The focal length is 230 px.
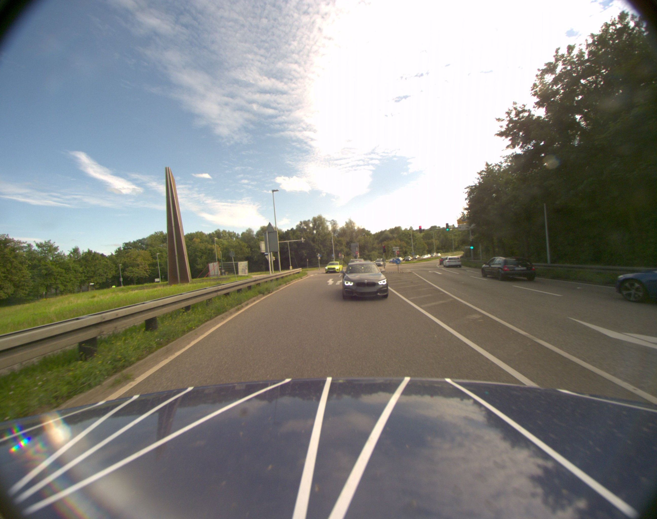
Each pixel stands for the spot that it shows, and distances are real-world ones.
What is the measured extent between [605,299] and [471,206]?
20.3m

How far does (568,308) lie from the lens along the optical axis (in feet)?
22.1

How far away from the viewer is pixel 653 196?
32.7ft

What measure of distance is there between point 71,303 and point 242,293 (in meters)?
12.2

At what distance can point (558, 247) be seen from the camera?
66.4 ft

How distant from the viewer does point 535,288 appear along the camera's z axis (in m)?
10.7

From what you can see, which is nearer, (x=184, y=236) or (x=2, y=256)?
(x=184, y=236)

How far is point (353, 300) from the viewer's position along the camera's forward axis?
939cm

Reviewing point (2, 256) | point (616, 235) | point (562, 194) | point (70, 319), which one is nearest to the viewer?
point (70, 319)

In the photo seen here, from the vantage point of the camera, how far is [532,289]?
1058 centimetres

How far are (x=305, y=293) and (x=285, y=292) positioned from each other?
132 cm

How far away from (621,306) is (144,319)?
40.7ft

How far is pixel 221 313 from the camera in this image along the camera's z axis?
684 cm

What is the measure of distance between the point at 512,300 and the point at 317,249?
214ft

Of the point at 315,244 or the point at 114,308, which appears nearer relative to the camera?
the point at 114,308

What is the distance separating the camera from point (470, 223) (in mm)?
25795

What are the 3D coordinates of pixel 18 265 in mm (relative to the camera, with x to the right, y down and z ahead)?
(-57449, 560, 42592)

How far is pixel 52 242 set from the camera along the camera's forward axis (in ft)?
177

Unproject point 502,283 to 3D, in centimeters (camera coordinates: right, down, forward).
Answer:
(962, 120, 1286)

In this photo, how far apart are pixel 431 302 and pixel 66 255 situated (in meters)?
80.1

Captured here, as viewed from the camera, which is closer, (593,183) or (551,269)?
(593,183)

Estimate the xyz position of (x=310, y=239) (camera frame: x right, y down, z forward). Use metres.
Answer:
(-5.89, -6.87, 70.38)

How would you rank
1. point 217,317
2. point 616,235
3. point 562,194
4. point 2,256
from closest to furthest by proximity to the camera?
point 217,317
point 562,194
point 616,235
point 2,256
